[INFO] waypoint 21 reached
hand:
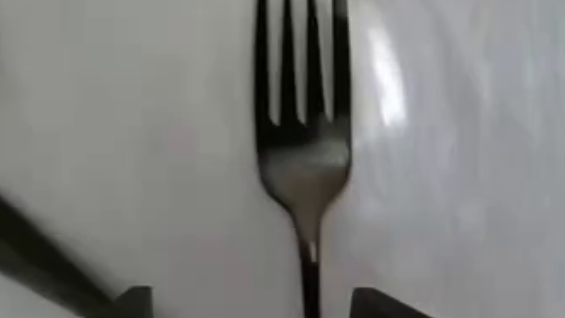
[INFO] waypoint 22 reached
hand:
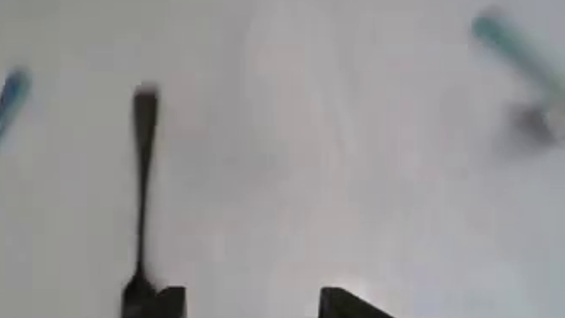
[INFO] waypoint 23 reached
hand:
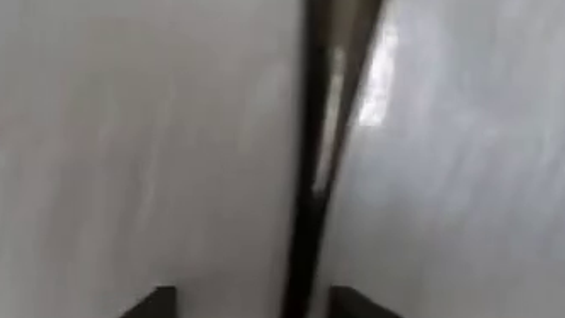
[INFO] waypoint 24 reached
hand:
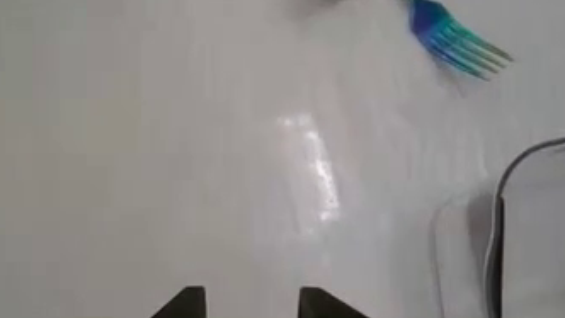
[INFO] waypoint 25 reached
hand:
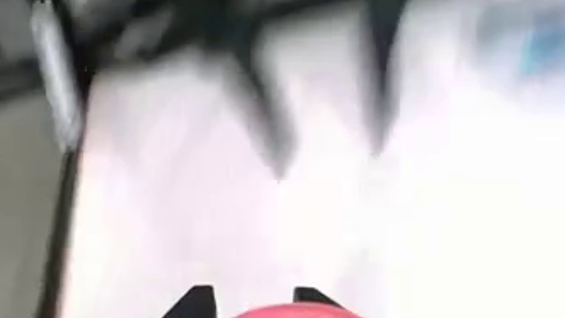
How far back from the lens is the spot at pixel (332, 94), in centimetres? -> 61.5
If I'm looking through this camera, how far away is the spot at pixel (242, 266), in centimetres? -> 46.9
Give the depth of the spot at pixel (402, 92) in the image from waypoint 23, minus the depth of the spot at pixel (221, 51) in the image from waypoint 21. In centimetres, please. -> -5.8
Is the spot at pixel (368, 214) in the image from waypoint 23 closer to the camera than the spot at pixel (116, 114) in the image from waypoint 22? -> Yep.
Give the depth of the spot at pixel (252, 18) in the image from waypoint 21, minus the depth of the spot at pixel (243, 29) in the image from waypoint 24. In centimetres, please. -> -22.3
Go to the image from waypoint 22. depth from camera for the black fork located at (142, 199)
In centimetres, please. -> 36.9
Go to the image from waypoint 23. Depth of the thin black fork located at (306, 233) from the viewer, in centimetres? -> 9.5
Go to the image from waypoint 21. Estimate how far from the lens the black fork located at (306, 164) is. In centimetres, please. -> 15.3
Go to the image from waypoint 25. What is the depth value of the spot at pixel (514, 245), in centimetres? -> 44.5
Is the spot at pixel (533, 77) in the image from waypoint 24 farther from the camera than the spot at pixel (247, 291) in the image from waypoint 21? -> Yep.
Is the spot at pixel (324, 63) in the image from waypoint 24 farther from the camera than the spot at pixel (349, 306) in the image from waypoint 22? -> Yep.
